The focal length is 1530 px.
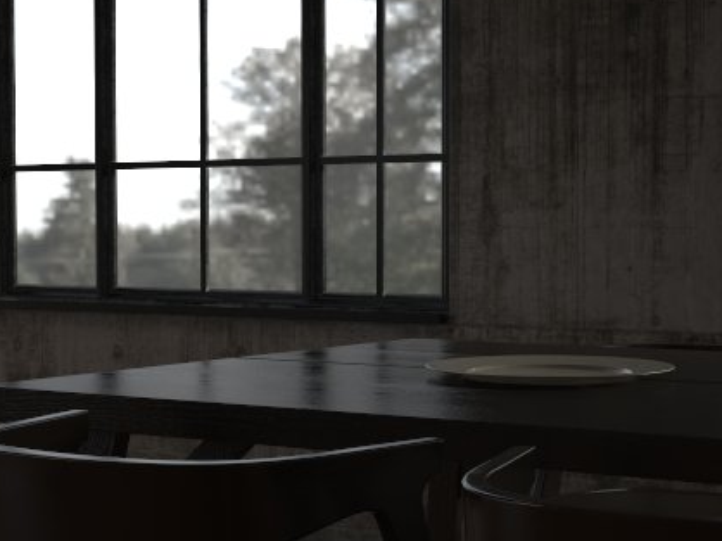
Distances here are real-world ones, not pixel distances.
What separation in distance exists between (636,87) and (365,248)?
52.8 inches

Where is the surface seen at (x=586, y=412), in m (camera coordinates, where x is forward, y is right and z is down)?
(2.57, 0.38, 0.24)

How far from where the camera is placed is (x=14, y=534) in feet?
7.46

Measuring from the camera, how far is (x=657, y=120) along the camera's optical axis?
5.28m

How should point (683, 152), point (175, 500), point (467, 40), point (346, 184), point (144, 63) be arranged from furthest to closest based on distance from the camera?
point (144, 63) > point (346, 184) > point (467, 40) > point (683, 152) > point (175, 500)

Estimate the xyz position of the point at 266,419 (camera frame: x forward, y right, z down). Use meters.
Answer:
(2.69, -0.16, 0.26)

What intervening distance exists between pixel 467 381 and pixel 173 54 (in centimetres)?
381

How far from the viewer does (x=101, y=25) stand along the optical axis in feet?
22.3

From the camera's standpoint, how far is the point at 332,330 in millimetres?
6064

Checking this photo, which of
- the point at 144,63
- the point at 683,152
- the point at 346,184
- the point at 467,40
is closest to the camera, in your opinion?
the point at 683,152

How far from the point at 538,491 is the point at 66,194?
11.5 ft

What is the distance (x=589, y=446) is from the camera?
2343 millimetres

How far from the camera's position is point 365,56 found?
6.07m

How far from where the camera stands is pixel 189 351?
21.2ft

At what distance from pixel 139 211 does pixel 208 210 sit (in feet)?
1.25

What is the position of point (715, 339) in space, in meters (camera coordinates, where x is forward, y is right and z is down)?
(5.17, 1.22, 0.24)

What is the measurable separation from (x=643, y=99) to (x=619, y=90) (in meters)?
0.10

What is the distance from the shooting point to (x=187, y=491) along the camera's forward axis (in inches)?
83.2

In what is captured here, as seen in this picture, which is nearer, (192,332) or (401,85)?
(401,85)

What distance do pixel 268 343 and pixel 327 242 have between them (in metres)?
0.47

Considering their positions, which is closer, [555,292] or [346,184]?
[555,292]

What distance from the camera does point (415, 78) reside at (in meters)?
5.95
